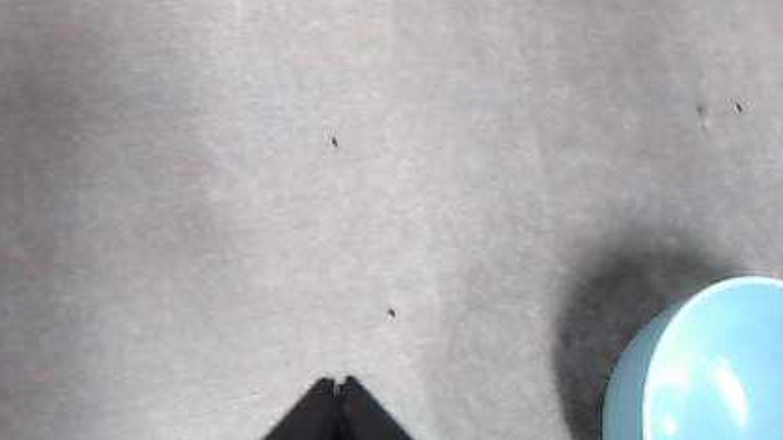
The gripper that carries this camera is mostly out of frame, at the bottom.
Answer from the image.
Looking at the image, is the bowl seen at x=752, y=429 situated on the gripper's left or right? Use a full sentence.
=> Measured against the claw, the bowl seen at x=752, y=429 lies right.
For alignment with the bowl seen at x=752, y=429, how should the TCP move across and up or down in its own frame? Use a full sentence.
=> The alignment correction needed for the bowl seen at x=752, y=429 in the gripper's frame is 17.9cm to the right and 13.7cm down.
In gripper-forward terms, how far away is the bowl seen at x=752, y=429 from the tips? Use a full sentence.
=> Ignoring sideways offset, the bowl seen at x=752, y=429 is ahead of the fingertips along the gripper's axis by 21.0cm.
